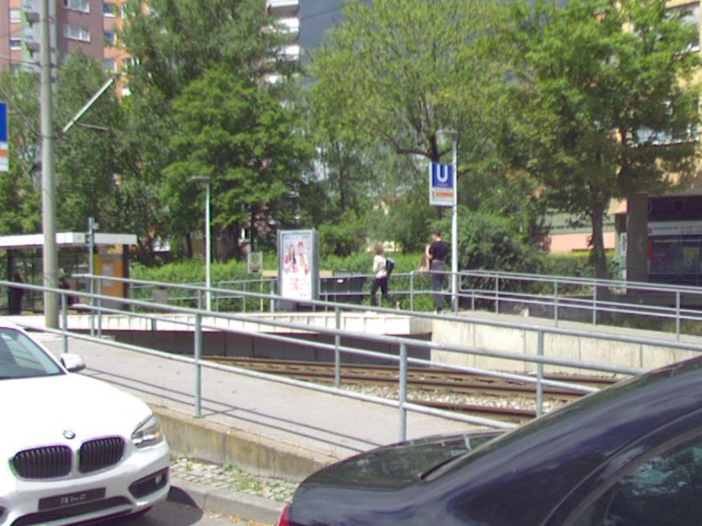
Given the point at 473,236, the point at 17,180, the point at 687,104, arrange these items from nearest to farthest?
1. the point at 687,104
2. the point at 473,236
3. the point at 17,180

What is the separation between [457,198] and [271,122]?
33347 millimetres

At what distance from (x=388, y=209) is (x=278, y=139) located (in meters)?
9.45

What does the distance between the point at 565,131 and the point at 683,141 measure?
3890mm

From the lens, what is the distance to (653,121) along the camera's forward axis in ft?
77.3

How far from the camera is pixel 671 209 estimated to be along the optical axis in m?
30.9

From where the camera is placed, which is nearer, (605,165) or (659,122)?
(659,122)

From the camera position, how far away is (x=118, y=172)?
54.1m

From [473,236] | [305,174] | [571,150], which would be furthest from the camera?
[305,174]

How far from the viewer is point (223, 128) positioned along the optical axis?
5208 cm

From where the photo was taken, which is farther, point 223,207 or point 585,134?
point 223,207

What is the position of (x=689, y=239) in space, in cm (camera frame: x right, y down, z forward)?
(1232, -83, 3048)

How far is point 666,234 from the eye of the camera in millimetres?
30664

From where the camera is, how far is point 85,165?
57019 mm

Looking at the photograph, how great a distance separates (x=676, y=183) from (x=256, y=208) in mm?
33550

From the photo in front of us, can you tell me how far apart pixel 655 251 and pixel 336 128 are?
14242 millimetres

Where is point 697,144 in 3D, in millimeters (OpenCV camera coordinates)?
(10931, -3618, 26510)

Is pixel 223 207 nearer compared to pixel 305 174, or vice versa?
pixel 223 207

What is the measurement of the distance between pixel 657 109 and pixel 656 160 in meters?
2.92

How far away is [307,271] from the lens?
22.8 m

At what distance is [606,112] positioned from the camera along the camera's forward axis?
74.7 ft

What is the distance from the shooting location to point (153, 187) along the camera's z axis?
179 ft

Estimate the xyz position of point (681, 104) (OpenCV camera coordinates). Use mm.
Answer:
(9051, -4198, 23120)
